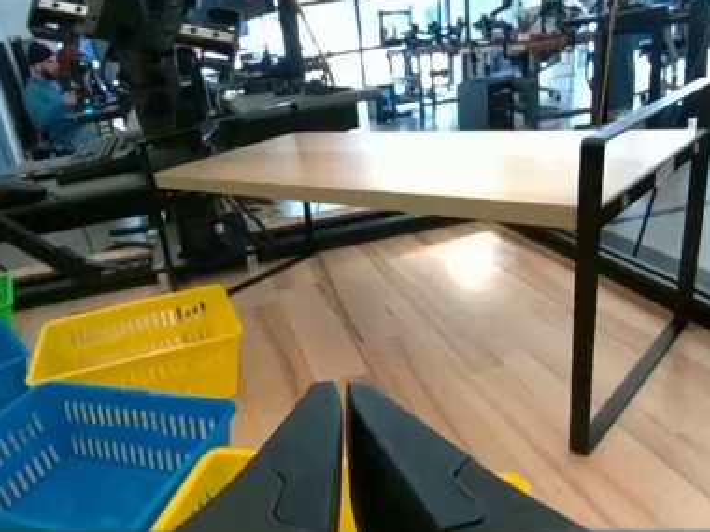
The yellow basket at (180, 359) is located 32.5 centimeters from the end effector's fingertips.
The blue basket at (73, 465) is located 34.1 centimeters from the end effector's fingertips.
